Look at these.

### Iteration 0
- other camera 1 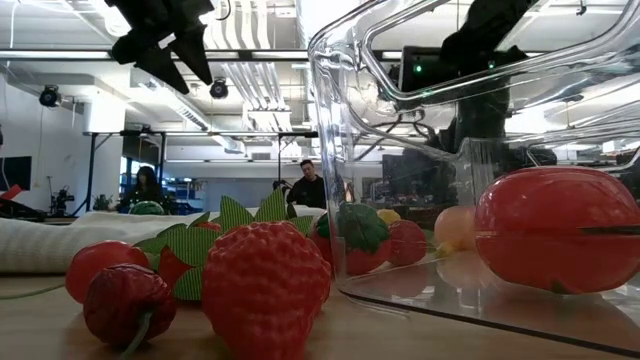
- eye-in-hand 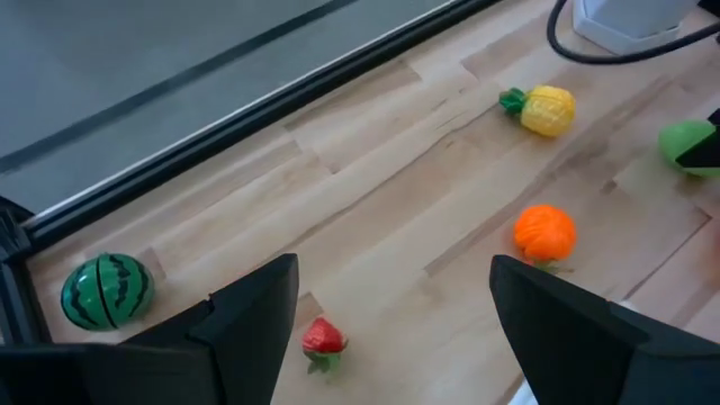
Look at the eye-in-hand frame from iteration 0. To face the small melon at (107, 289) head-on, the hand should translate 207 millimeters left and 99 millimeters down.

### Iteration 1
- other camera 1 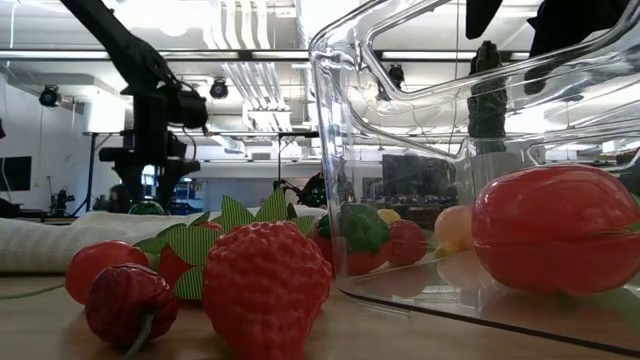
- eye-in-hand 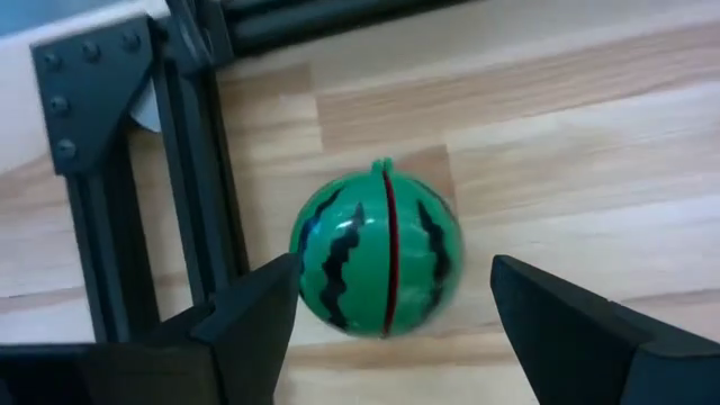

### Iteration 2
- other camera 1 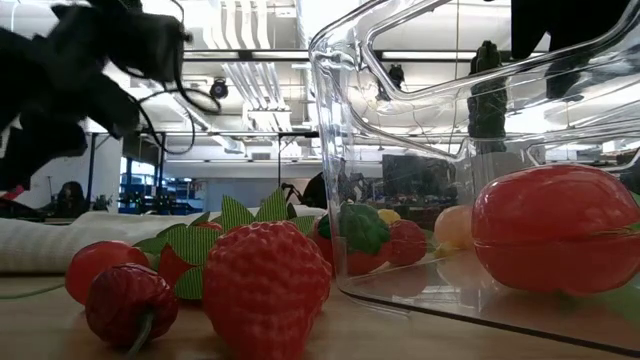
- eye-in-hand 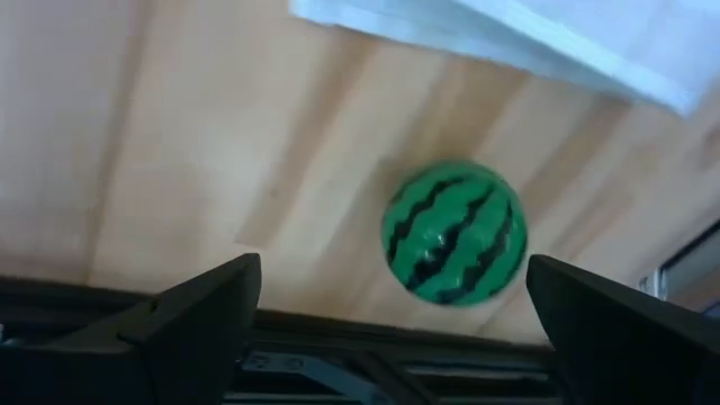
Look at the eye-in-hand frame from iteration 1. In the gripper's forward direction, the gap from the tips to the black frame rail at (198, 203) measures 56 millimeters.
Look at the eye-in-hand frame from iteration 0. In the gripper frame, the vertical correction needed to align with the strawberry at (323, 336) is 141 millimeters down.
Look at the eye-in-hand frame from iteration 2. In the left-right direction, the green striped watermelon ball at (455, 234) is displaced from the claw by 26 millimeters right.
